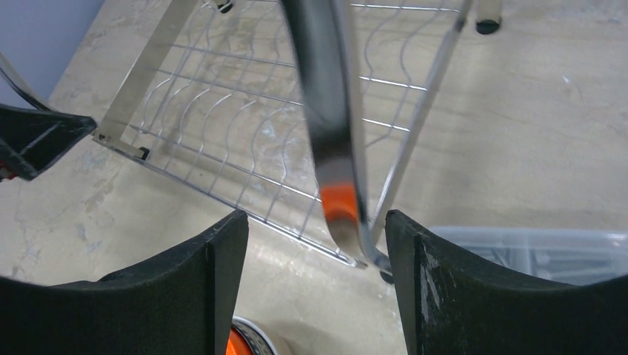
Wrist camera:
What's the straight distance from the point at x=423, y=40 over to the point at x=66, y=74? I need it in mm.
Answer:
~671 mm
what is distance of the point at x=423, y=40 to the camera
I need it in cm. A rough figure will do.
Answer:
Its depth is about 35 cm.
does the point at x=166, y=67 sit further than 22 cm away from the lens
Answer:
yes
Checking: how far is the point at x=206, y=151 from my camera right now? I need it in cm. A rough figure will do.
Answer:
I'd say 41 cm.
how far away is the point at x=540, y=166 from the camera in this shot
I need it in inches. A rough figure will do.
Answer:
10 in, roughly.
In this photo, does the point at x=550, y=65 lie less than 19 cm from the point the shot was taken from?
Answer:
no
